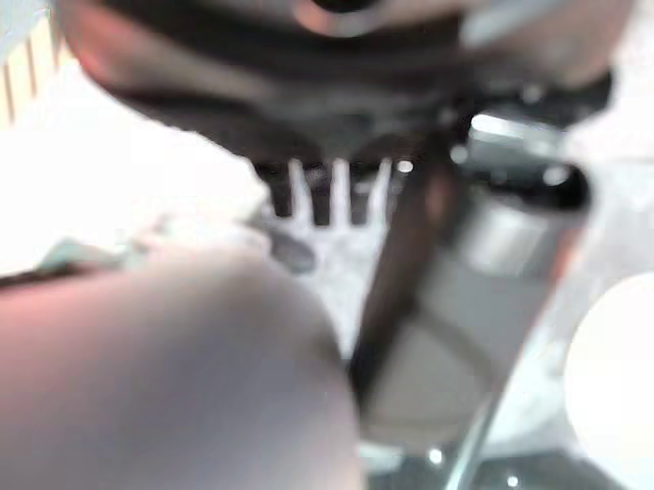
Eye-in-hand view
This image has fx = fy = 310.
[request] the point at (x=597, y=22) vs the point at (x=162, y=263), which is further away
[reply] That would be the point at (x=162, y=263).
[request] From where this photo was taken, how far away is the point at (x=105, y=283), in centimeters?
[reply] Close to 7.6 centimeters.
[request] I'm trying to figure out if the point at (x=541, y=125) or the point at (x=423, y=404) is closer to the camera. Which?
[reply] That would be the point at (x=541, y=125).
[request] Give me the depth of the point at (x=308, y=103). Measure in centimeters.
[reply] It's about 5.0 centimeters away.
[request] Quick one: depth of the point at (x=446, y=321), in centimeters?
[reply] It's 6.1 centimeters away.
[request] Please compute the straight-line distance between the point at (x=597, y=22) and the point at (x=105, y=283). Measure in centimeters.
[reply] Estimated: 10.4 centimeters.
